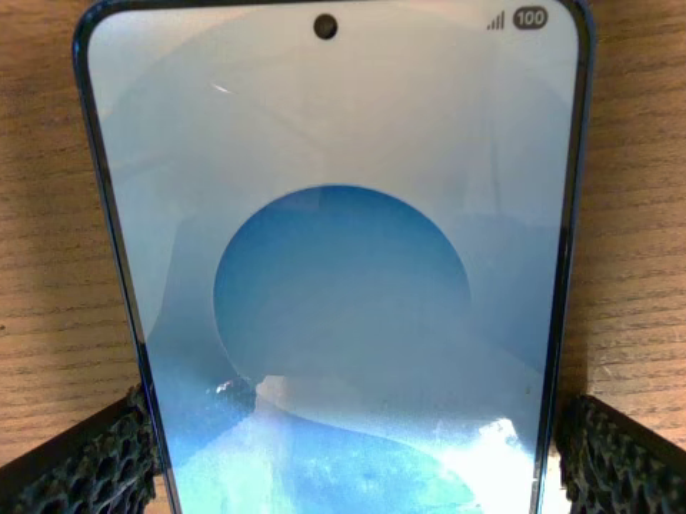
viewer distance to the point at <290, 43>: 6.7 cm
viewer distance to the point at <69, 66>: 7.8 cm
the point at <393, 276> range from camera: 7.8 cm
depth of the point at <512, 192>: 7.2 cm
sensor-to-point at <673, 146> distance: 7.5 cm
